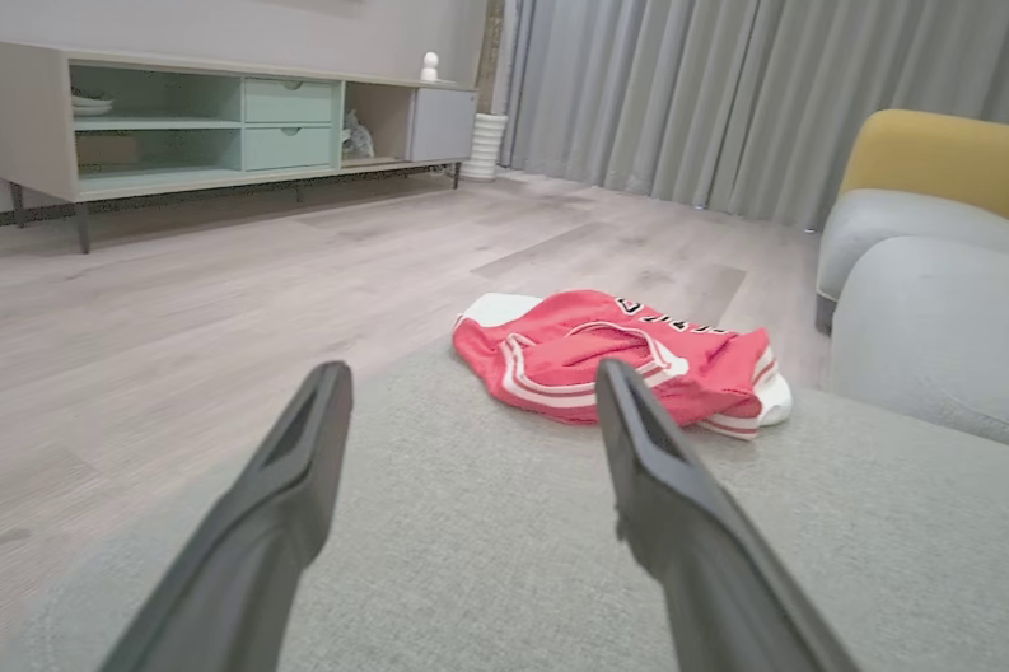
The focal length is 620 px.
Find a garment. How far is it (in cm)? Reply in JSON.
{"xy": [556, 343], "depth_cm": 45.6}
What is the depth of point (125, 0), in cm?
184.7
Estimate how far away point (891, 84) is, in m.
3.068
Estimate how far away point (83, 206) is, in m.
1.611
